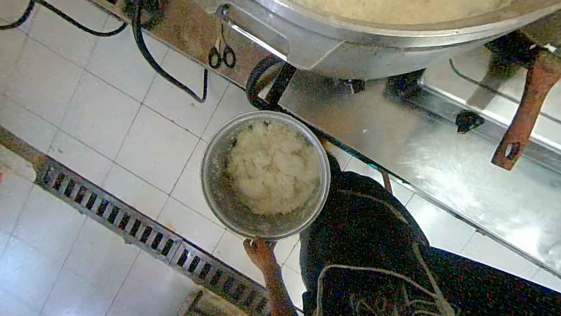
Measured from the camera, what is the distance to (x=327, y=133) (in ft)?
2.06

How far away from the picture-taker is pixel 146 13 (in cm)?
58.3

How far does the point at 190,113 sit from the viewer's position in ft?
4.80

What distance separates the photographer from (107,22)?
129.2 centimetres

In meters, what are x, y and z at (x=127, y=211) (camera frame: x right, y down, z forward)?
(-0.889, 0.309, 1.491)

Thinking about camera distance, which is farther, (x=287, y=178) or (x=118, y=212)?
(x=118, y=212)

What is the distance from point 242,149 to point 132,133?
942 millimetres

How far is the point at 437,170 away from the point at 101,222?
1.73 metres

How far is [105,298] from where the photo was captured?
1.56 metres

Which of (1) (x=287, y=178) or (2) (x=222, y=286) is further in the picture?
(2) (x=222, y=286)

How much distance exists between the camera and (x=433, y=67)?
1.551ft

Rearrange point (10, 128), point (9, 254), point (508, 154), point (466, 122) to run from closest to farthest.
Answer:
point (508, 154) → point (466, 122) → point (10, 128) → point (9, 254)

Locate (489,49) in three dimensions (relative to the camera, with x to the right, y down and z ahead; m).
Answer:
(0.365, -0.188, 0.448)

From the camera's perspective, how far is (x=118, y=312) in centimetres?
161.2

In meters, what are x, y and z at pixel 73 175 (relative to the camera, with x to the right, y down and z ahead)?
(-1.157, 0.099, 1.436)

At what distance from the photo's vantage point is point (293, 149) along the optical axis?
0.78 metres

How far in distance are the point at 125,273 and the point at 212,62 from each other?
1.58 metres

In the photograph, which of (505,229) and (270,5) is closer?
(270,5)

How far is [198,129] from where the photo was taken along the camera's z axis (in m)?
1.46

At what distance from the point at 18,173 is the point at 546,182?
234.4 centimetres

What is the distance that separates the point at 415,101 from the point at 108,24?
58.77 inches

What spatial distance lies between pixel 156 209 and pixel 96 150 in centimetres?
46.5

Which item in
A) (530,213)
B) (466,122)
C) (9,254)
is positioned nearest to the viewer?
(466,122)
